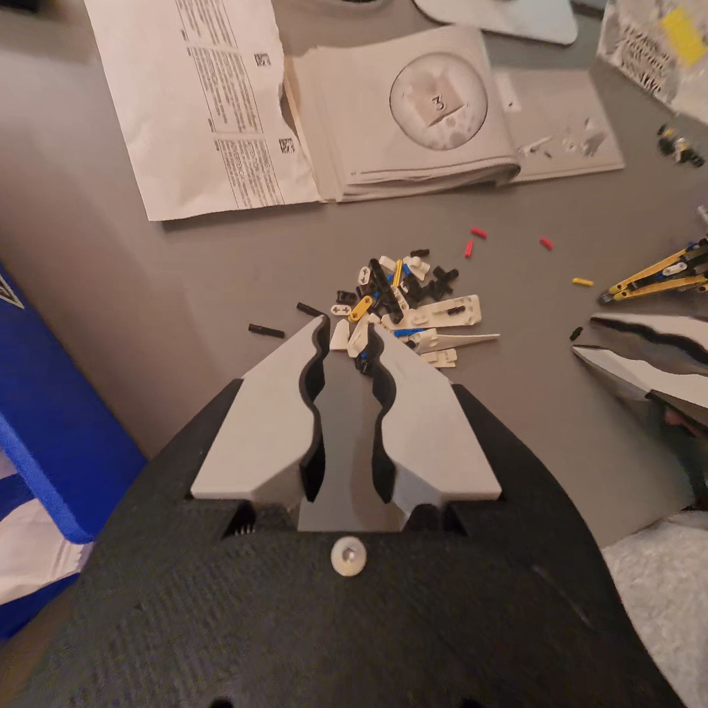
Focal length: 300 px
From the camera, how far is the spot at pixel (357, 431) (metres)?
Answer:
roughly 0.216 metres
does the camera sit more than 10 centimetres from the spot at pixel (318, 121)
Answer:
yes
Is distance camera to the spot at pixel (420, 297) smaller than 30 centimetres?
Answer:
yes
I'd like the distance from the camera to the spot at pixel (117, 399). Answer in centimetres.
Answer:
roughly 17.8 centimetres
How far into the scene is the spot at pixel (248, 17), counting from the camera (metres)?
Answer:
roughly 0.221 metres
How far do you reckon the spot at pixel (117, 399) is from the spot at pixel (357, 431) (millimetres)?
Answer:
roughly 152 millimetres
